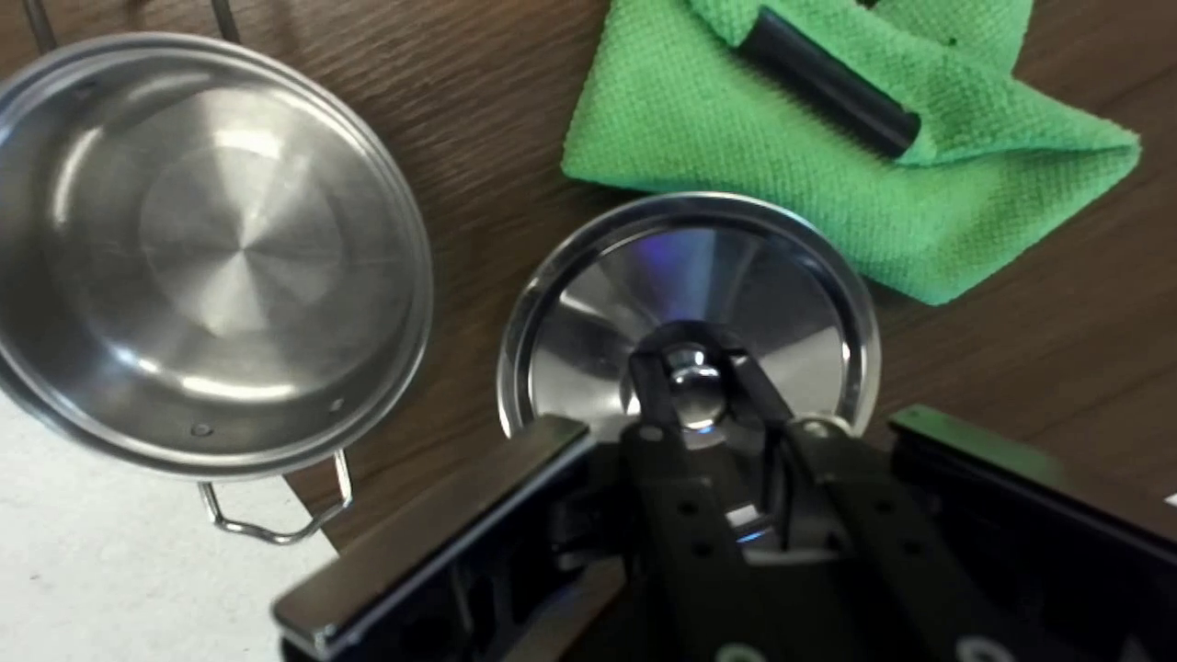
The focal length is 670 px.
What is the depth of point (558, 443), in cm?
11.6
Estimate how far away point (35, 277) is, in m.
0.151
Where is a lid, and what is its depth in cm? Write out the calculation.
Pixel: (713, 258)
Edge pixels: (509, 320), (872, 310)
Size in pixels = √((872 − 509)² + (320 − 310)²) = 363 px
Physical size ≈ 9.4 cm
Distance from the camera = focal length × physical size ÷ size in pixels = 670 × 9.4 ÷ 363 = 17.3 cm
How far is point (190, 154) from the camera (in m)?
0.158
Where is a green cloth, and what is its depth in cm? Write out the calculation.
Pixel: (688, 125)
Edge pixels: (565, 151), (1138, 151)
Size in pixels = 1138 − 565 = 573 px
Physical size ≈ 13.6 cm
Distance from the camera = focal length × physical size ÷ size in pixels = 670 × 13.6 ÷ 573 = 15.9 cm
